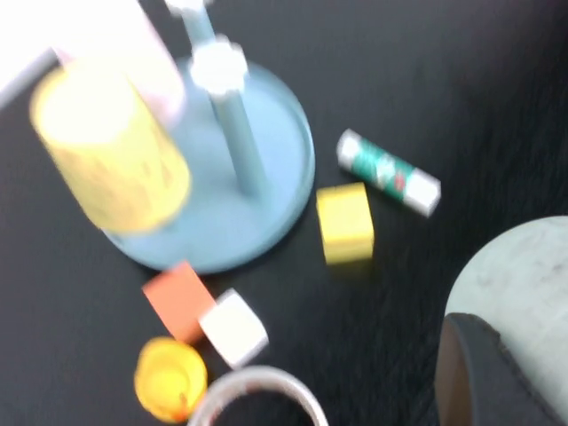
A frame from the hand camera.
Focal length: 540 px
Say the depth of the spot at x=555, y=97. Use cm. 45.7 cm
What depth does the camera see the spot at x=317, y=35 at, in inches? 20.1 in
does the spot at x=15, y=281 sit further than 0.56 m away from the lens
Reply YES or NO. NO
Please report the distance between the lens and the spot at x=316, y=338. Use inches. 15.0 in
